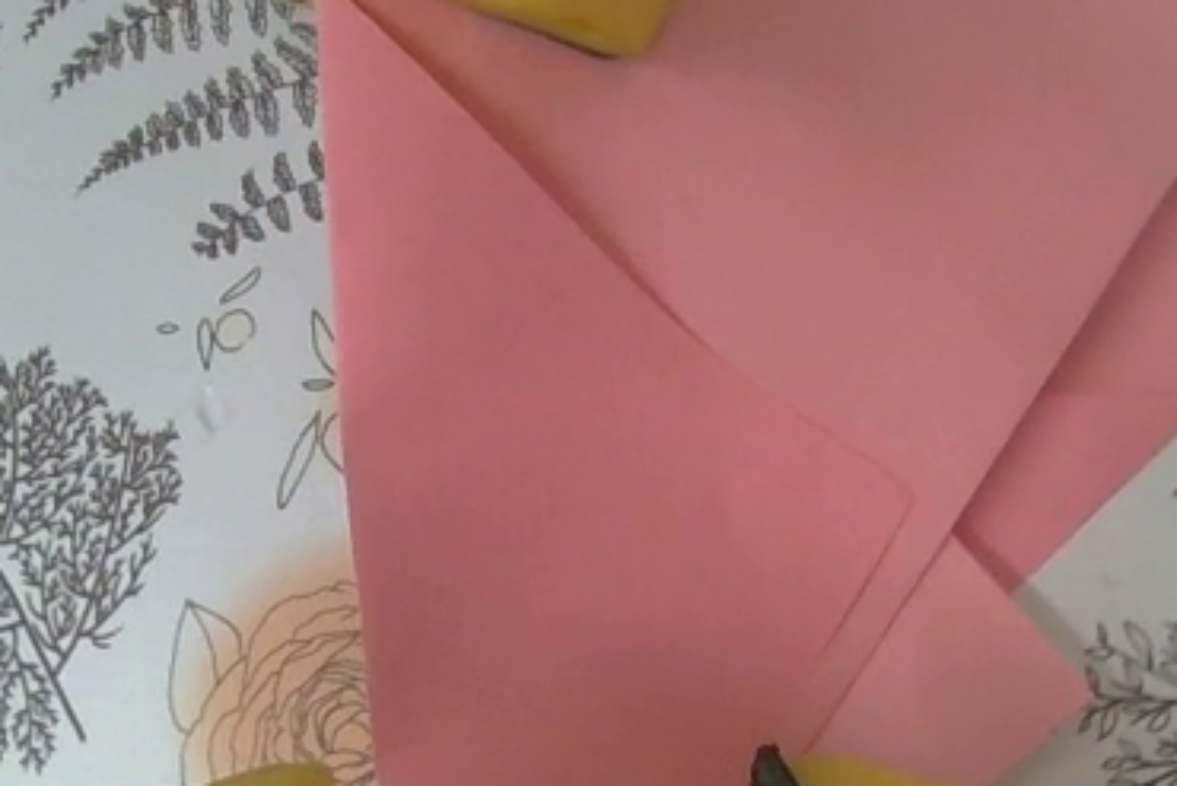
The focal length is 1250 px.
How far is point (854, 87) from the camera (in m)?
0.147
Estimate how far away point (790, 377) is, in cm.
14.1
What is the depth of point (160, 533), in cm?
16.4
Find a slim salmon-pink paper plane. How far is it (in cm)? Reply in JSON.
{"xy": [758, 335], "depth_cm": 14.1}
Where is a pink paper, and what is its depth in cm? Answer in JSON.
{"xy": [609, 548], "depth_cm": 13.5}
